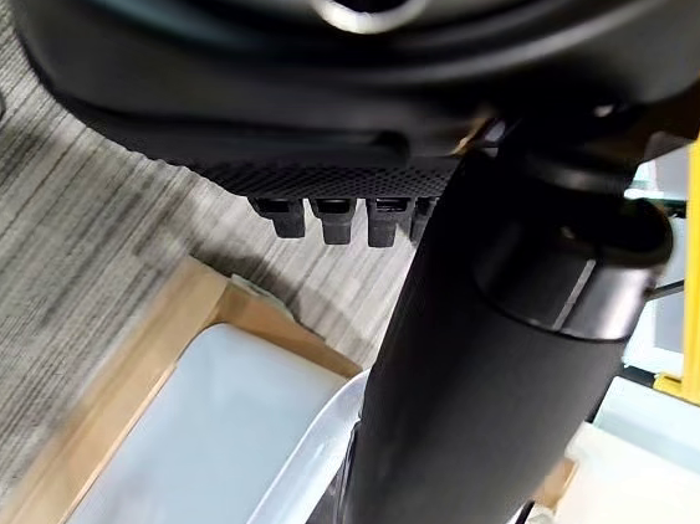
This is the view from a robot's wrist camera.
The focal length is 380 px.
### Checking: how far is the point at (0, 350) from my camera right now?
around 481 mm

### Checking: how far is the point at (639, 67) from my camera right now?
around 45 mm

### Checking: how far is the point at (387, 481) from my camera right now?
around 76 mm

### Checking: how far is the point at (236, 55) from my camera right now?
around 47 mm

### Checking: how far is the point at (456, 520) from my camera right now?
around 76 mm

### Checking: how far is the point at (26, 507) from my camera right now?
around 489 mm

